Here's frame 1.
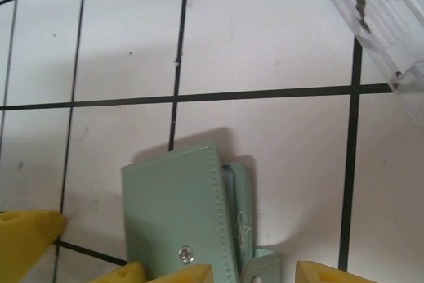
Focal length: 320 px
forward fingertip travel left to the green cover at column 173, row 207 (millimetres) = 67
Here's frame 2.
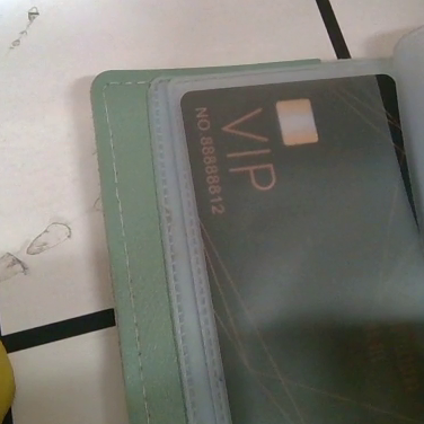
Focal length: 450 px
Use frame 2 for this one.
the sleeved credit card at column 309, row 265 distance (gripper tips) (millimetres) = 28
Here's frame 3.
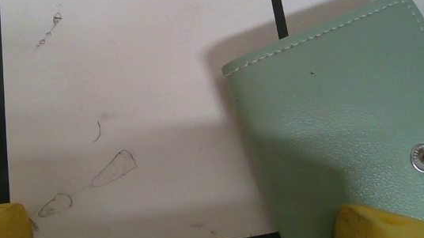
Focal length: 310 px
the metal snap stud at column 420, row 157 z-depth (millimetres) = 96
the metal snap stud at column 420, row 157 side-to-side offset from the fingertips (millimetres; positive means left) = -74
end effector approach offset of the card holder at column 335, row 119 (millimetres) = 16
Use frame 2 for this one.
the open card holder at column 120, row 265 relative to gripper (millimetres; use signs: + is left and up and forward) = (22, 18, 10)
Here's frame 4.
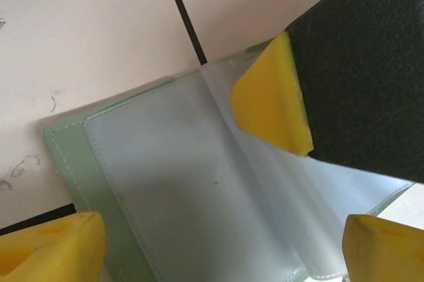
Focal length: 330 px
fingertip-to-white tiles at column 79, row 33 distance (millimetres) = 106
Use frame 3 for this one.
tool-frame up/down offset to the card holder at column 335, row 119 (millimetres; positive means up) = 25
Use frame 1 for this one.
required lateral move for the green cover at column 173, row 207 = left
